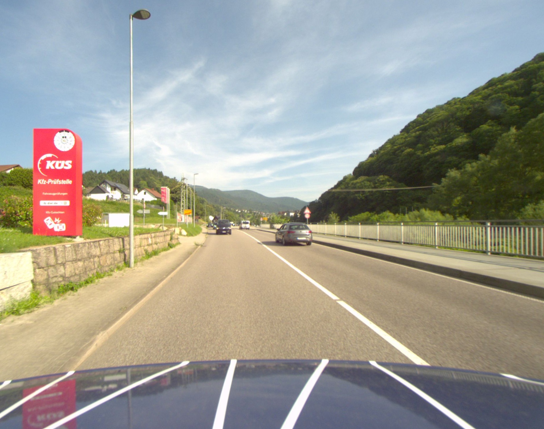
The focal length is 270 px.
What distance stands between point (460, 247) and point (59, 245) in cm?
1359

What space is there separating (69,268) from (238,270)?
5095mm

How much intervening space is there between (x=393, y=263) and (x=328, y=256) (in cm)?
306

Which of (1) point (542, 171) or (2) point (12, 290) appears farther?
(1) point (542, 171)

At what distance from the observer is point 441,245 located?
40.9 ft

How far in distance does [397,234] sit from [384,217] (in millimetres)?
59218

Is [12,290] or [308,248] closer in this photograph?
[12,290]

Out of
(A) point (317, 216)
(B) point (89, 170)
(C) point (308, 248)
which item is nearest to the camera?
(B) point (89, 170)

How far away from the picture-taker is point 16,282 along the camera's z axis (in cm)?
391

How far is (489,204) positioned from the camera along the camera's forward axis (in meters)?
81.8

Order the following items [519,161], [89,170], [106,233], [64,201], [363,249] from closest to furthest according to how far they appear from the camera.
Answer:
[64,201] → [89,170] → [106,233] → [363,249] → [519,161]

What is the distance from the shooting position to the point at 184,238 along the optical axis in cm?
2429

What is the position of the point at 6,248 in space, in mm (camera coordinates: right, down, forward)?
(-5369, 672, 4728)

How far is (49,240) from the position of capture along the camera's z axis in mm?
6650

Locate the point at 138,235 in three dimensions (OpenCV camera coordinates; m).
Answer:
(-5.93, 0.91, 11.19)

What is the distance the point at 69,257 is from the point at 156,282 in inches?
86.3

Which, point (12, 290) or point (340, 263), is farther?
point (340, 263)

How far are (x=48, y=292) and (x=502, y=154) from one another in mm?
92942

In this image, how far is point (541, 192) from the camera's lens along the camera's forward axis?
6827 centimetres

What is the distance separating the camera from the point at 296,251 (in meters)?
15.0

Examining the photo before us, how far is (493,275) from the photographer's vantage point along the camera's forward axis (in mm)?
7598

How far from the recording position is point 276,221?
186 feet

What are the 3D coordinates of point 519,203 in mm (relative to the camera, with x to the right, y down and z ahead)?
(55618, -2258, 71029)
